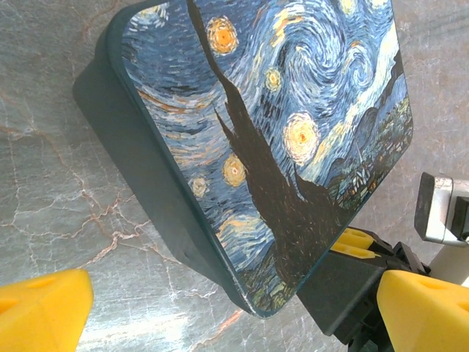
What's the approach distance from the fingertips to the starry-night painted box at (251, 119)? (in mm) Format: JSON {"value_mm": 40}
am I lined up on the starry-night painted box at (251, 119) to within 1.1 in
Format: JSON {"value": false}
